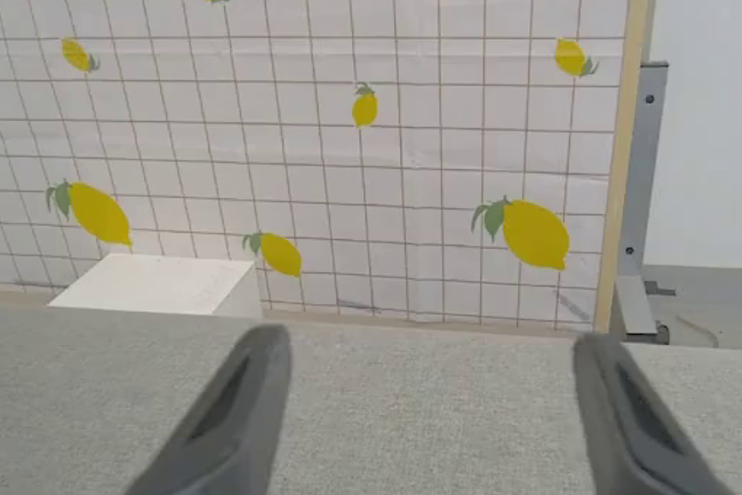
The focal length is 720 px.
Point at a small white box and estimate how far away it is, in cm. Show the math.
Location: (157, 284)
Edge pixels: (79, 279), (258, 290)
Size in the image = √((258 - 79)² + (290 - 279)²) = 179 px
True size ≈ 24.3 cm
Depth = focal length × true size / size in the image = 720 × 24.3 / 179 = 97.7 cm
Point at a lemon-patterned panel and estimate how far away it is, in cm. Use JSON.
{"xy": [200, 53], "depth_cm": 85.3}
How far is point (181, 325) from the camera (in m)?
0.426
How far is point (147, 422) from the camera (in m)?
0.333
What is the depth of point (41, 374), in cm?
37.7
